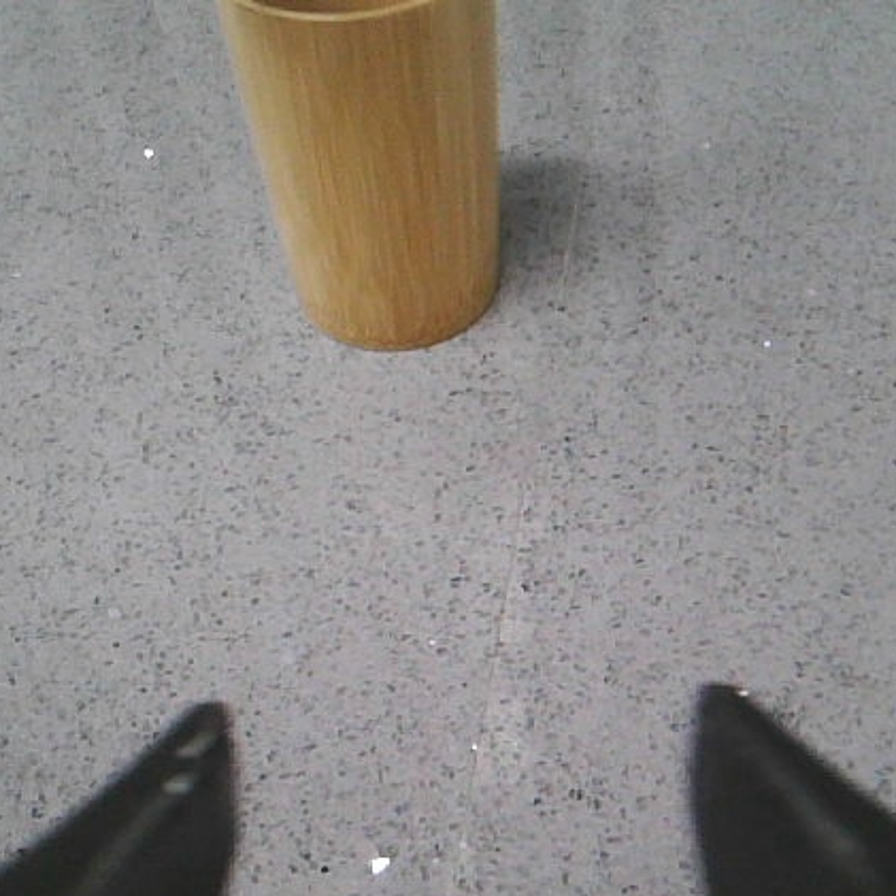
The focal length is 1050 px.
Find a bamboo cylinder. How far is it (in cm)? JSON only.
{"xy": [369, 94], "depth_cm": 29.9}
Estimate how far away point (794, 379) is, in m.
0.37
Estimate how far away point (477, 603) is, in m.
0.32
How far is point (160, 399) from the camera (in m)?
0.38
